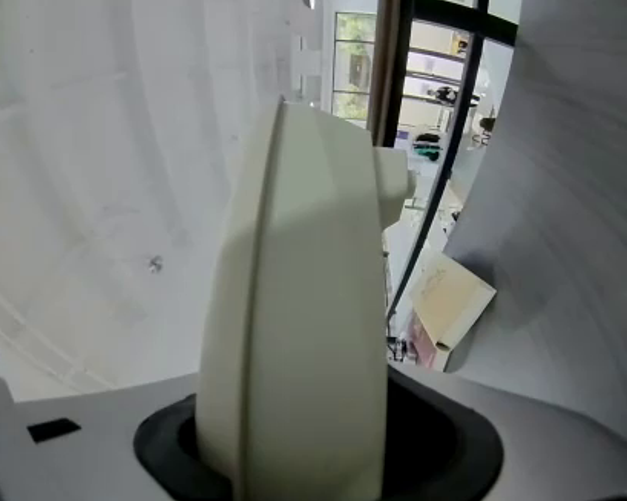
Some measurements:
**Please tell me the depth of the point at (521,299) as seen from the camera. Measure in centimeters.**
It's 30.0 centimeters away.

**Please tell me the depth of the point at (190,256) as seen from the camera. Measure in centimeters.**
It's 385.3 centimeters away.

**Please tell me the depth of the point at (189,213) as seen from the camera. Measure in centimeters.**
It's 375.7 centimeters away.

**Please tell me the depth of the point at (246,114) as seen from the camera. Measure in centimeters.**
It's 466.1 centimeters away.

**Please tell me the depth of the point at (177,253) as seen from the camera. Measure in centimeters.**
It's 352.8 centimeters away.

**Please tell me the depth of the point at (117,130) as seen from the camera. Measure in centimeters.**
It's 210.0 centimeters away.

